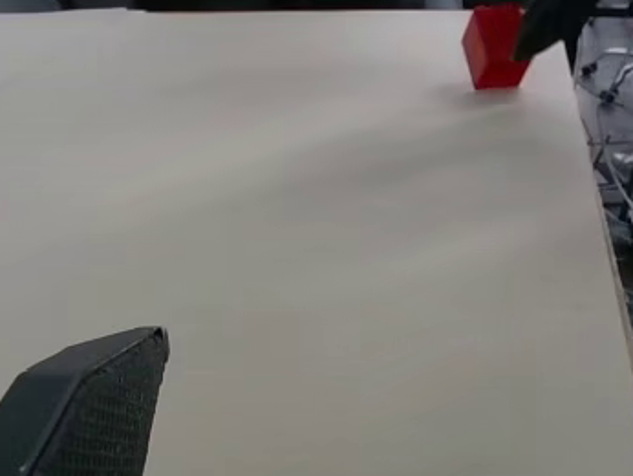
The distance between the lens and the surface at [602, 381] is 22 cm.
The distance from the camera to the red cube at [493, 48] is 43 cm.
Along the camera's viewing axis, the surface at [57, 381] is 8 cm out.
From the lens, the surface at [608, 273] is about 27 cm away.
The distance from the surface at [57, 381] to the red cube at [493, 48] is 40 cm.
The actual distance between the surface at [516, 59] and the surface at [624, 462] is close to 30 cm.
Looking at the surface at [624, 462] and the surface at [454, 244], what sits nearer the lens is the surface at [624, 462].
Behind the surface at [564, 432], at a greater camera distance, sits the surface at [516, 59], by 24 cm.
